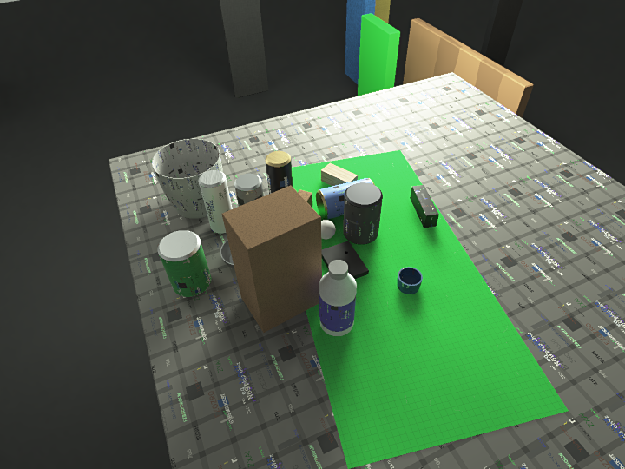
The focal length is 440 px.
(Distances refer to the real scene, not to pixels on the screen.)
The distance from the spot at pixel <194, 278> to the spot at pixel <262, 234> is 22.5 cm.
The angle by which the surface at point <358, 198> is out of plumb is 89 deg.
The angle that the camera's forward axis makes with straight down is 44 deg.
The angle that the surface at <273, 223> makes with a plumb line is 90 deg.
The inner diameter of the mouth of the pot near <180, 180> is 13.8 cm.
